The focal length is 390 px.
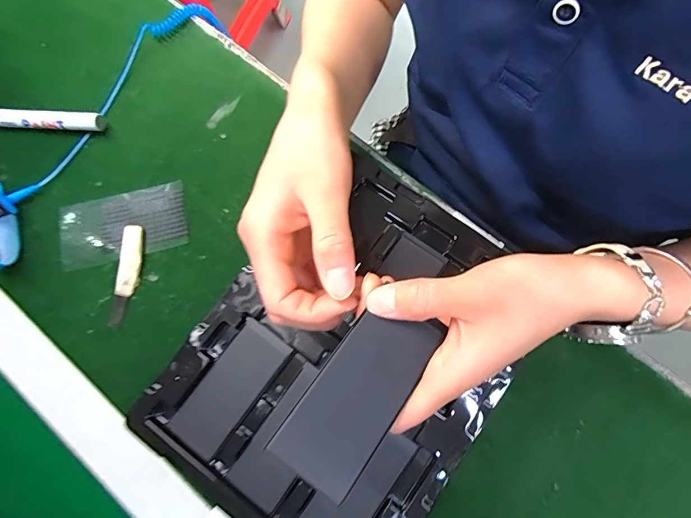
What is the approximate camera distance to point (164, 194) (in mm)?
359

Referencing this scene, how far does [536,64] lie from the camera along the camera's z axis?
0.207m

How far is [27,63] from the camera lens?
1.352 feet

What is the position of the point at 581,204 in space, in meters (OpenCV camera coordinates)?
(0.163, -0.038, 0.257)

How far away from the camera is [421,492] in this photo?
0.895ft

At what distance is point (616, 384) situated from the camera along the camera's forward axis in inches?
11.07

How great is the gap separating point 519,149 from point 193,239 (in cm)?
26.9

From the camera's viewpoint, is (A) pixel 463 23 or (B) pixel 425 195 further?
(B) pixel 425 195

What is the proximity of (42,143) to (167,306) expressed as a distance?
0.200 metres

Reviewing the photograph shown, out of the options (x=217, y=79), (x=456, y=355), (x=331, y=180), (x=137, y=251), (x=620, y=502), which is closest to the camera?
(x=456, y=355)

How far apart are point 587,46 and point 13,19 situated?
1.721ft

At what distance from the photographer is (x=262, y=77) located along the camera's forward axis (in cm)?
38.2

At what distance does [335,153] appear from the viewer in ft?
0.708

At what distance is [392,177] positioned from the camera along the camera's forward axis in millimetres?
336

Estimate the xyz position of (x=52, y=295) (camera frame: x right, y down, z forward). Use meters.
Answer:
(-0.243, 0.031, 0.351)

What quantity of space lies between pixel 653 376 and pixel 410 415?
0.224m

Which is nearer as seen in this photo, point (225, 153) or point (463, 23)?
point (463, 23)

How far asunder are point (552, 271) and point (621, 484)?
0.202 m

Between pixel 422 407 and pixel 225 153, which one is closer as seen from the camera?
pixel 422 407

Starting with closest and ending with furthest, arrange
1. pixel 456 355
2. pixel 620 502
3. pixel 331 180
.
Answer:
pixel 456 355 < pixel 331 180 < pixel 620 502

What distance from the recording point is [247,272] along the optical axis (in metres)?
0.321

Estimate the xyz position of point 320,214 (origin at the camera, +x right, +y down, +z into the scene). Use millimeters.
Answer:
(-12, -23, 203)

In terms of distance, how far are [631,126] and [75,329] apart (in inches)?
16.35
